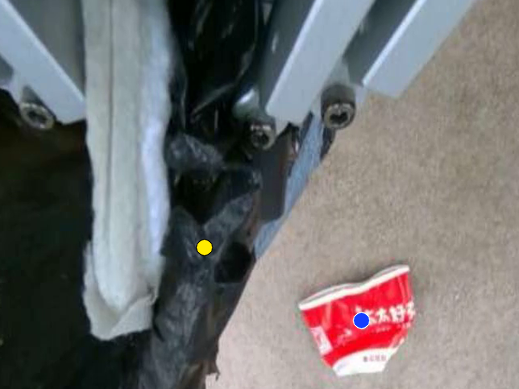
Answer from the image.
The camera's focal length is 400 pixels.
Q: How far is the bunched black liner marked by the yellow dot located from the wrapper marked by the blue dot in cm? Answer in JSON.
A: {"estimate_cm": 49.5}
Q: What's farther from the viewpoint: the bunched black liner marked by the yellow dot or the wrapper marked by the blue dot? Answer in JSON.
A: {"estimate": "wrapper"}
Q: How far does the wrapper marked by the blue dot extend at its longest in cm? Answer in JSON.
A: {"estimate_cm": 14.5}
